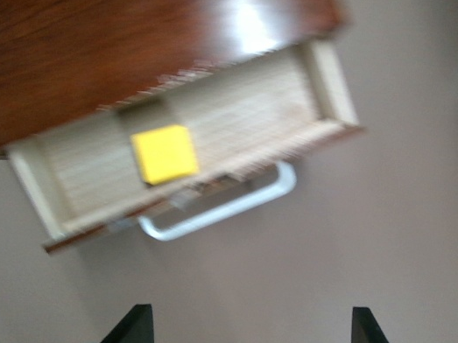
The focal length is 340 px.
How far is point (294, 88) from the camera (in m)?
0.400
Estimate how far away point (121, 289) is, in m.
0.507
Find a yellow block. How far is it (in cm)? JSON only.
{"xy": [164, 150], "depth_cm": 33.1}
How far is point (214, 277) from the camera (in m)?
0.531
